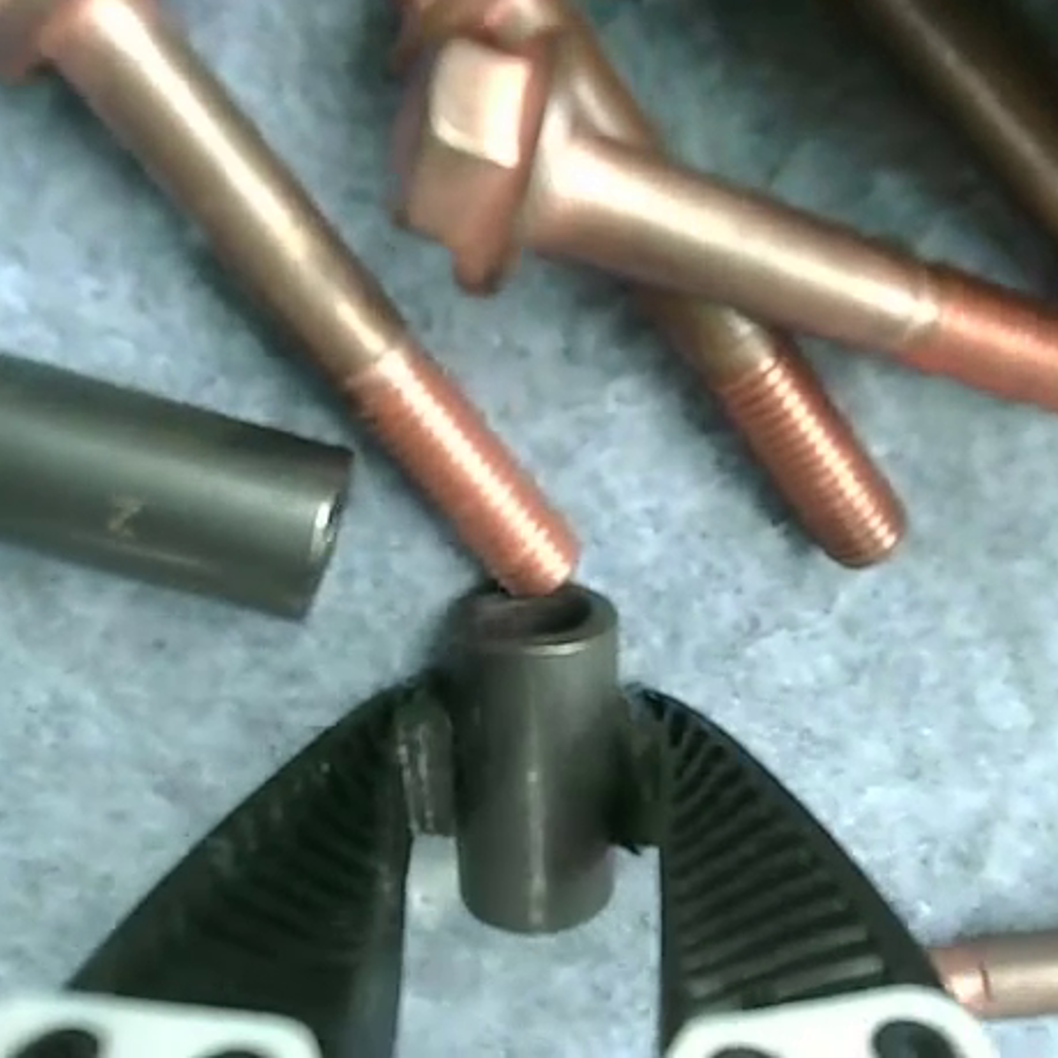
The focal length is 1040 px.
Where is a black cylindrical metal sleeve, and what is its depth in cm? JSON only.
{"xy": [79, 469], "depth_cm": 9.2}
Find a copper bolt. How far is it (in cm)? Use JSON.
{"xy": [84, 14], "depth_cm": 8.1}
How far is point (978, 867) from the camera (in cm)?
12.9
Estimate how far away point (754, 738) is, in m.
0.122
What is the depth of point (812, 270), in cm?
8.8
